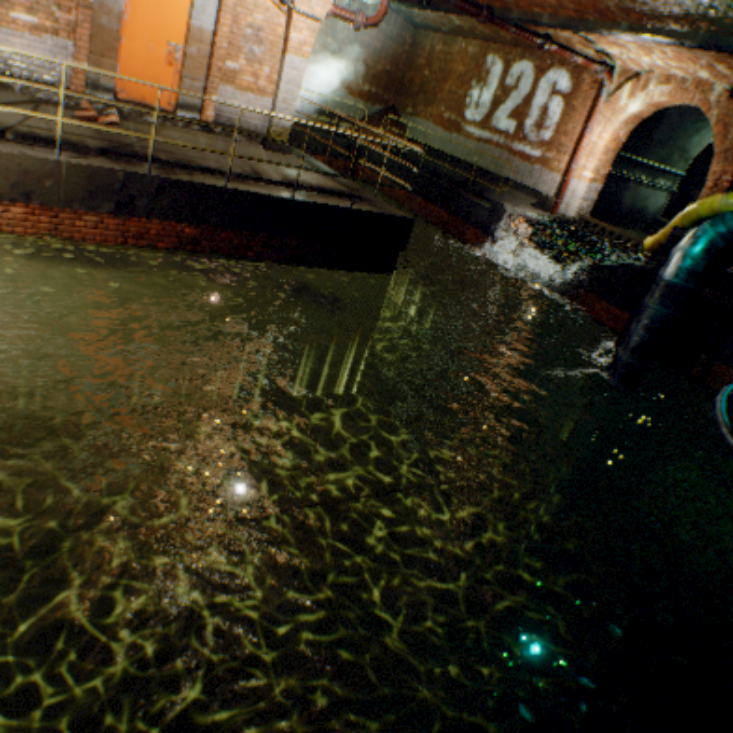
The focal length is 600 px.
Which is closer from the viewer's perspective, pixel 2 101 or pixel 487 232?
pixel 2 101

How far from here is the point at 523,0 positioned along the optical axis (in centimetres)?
1167

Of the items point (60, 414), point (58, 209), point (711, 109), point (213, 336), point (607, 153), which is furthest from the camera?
point (607, 153)

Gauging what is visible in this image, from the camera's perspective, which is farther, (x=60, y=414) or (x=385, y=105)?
(x=385, y=105)

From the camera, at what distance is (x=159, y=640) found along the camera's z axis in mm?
8487

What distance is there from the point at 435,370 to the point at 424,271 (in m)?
3.55

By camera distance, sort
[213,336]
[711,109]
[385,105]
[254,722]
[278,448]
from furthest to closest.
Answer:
[385,105] → [711,109] → [278,448] → [213,336] → [254,722]

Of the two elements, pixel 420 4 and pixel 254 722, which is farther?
pixel 420 4

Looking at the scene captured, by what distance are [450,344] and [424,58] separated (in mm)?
11906

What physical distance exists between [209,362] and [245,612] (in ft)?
15.0

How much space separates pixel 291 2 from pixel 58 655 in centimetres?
1111

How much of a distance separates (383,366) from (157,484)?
331 inches

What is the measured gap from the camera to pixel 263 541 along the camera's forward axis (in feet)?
34.3

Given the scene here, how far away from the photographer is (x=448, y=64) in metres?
21.3

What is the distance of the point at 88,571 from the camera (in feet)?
29.3

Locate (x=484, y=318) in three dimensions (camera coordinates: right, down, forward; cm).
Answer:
(337, -142, 1700)

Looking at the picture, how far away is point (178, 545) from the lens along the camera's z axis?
979cm

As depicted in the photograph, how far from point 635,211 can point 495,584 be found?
46.0 ft

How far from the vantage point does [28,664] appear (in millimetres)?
7641

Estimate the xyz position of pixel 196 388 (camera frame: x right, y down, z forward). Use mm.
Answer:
(-3295, 411, 11683)

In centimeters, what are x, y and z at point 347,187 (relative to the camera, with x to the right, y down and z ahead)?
(-40, -385, 1259)

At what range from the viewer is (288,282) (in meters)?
11.5

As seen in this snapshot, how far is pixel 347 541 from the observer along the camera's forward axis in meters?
11.1
